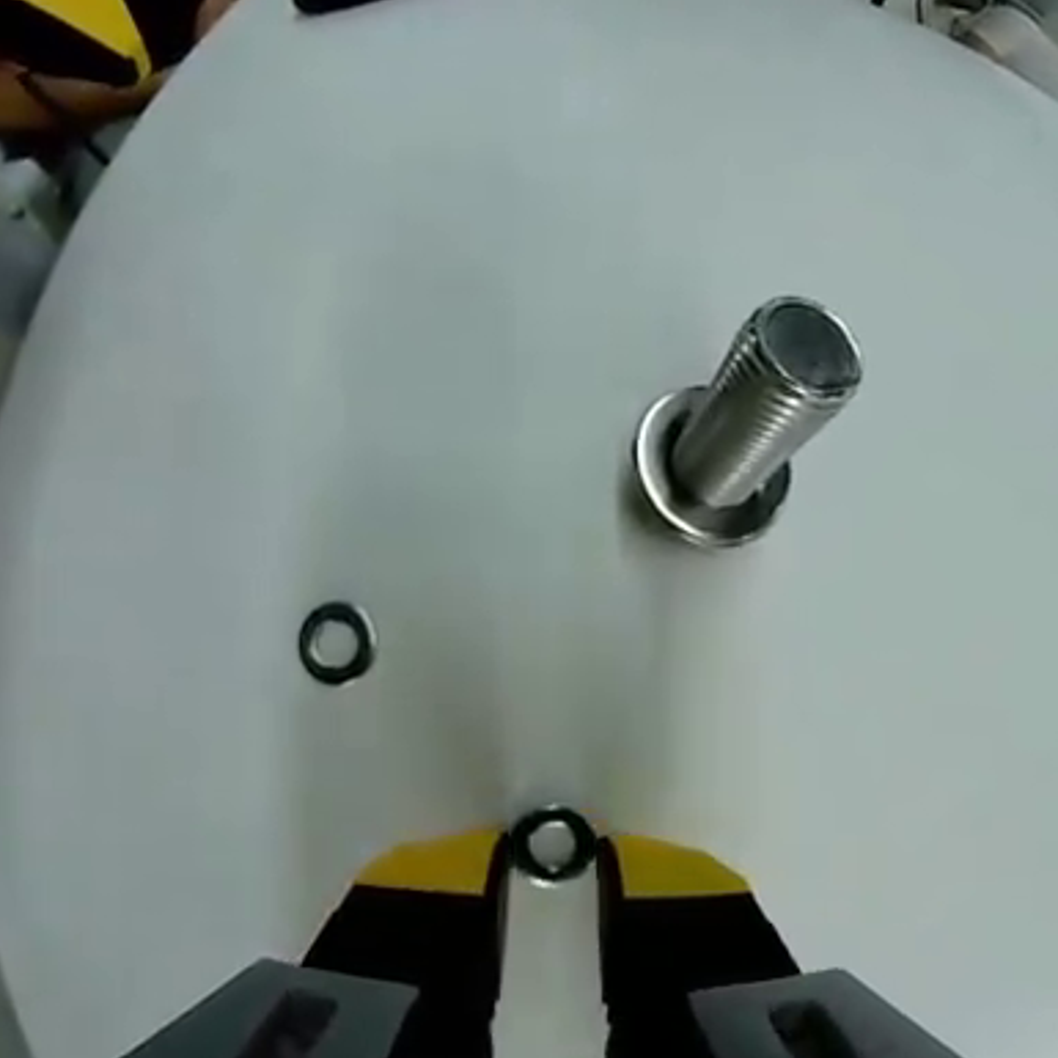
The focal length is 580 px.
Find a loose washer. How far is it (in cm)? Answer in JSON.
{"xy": [336, 638], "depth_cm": 13.1}
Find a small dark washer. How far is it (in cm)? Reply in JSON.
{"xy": [556, 845], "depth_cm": 12.3}
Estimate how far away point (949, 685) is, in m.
0.13
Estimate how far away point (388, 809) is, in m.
0.12
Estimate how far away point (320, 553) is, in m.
0.14
